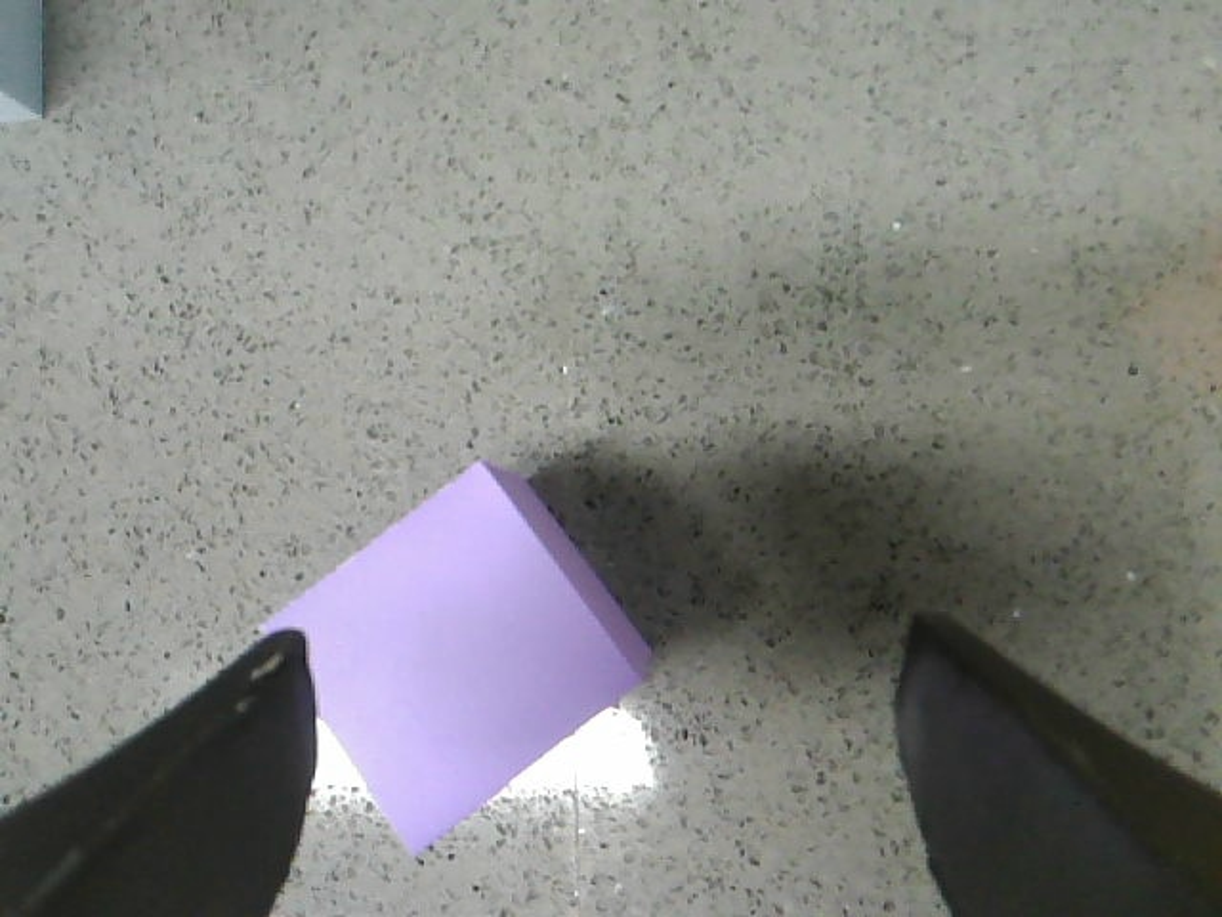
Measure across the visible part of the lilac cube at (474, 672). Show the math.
Physical size ~ 5.8 cm
Opposite edges: (374, 539), (538, 758)
Apparent size = sqrt((538 - 374)**2 + (758 - 539)**2) = 274 px
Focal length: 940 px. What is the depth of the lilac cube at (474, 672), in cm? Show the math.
Depth = focal length * physical size / apparent size = 940 * 5.8 / 274 = 19.9 cm
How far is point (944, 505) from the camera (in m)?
0.255
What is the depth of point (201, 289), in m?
0.279
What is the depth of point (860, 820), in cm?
24.7
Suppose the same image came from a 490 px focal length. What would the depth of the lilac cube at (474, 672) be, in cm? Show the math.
Depth = focal length * physical size / apparent size = 490 * 5.8 / 274 = 10.4 cm
